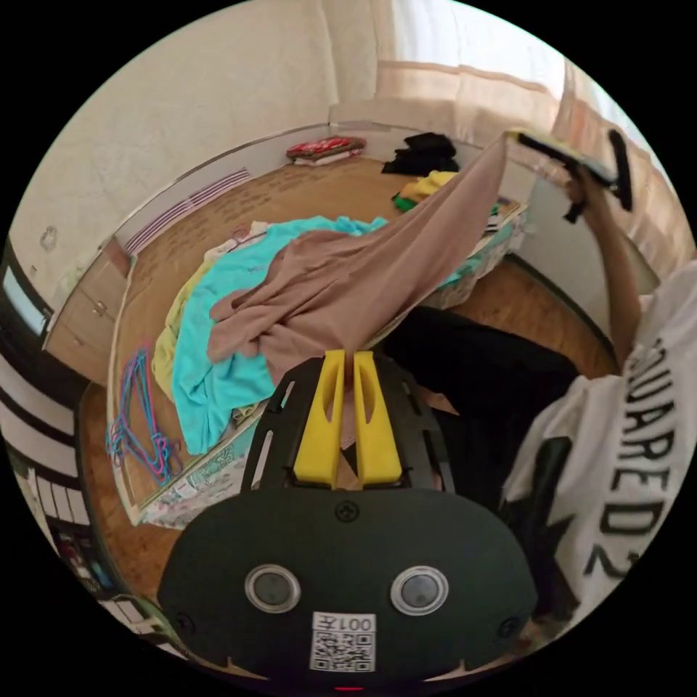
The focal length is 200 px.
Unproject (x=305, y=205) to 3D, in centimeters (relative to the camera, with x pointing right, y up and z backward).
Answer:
(-22.2, 70.9, -82.1)

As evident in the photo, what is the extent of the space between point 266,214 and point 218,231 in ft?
0.93

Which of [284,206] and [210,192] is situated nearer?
[284,206]

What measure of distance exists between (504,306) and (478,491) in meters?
1.37

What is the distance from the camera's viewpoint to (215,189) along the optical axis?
119.6 centimetres

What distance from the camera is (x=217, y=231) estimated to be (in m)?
0.84

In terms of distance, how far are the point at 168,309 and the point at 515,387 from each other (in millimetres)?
1032

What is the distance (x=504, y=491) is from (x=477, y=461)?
0.194ft

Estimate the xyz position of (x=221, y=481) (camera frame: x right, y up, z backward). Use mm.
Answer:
(-335, -330, -404)

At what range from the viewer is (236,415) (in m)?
0.37

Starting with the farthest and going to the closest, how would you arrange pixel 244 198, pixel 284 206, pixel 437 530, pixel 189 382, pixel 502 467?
1. pixel 244 198
2. pixel 284 206
3. pixel 189 382
4. pixel 502 467
5. pixel 437 530

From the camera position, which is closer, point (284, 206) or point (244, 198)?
point (284, 206)

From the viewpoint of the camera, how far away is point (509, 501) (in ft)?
0.55

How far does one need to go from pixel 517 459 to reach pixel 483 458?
0.05 meters

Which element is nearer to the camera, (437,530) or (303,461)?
(437,530)

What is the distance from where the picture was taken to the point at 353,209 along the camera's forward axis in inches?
29.51

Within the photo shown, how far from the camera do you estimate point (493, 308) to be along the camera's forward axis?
3.725 feet

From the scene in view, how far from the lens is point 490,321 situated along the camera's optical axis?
1083mm

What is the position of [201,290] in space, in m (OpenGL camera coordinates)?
(-0.483, 0.205, -0.537)

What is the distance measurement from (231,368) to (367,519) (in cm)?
42.8

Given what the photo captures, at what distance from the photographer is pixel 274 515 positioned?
4.3cm

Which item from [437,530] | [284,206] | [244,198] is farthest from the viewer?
[244,198]

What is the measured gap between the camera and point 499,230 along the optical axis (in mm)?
627
